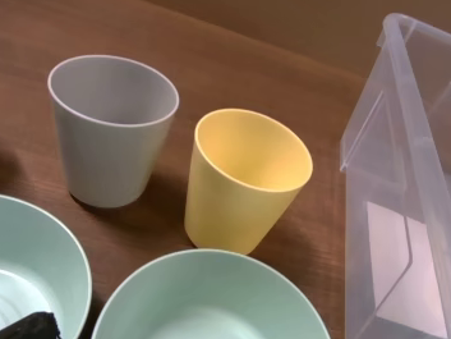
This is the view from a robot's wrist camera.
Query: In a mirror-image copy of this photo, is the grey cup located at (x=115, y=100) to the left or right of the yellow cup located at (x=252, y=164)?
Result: right
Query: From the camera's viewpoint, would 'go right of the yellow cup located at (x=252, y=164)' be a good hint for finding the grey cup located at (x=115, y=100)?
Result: no
